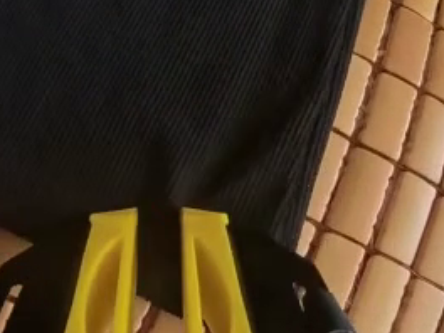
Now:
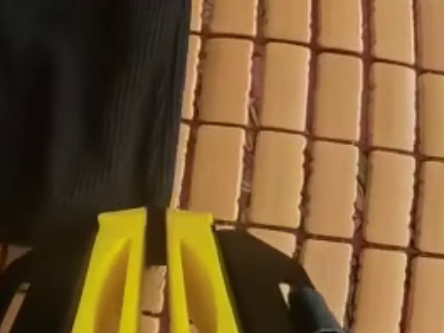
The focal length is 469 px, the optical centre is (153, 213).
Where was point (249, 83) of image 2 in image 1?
[380, 205]
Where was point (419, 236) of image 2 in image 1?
out of view
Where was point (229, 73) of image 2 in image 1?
[365, 189]
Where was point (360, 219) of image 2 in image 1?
out of view
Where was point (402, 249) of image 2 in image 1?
out of view
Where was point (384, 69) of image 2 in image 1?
out of view
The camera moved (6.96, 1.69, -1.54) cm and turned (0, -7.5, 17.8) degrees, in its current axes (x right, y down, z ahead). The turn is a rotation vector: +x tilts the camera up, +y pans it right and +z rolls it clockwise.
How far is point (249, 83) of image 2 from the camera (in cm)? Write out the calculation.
Same point in image 1: (380, 205)
Lens distortion: too large to triangulate
Depth ≈ 17.8 cm
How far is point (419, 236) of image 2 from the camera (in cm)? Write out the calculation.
Same point in image 1: out of view, so can't triangulate
Depth ≈ 16.5 cm
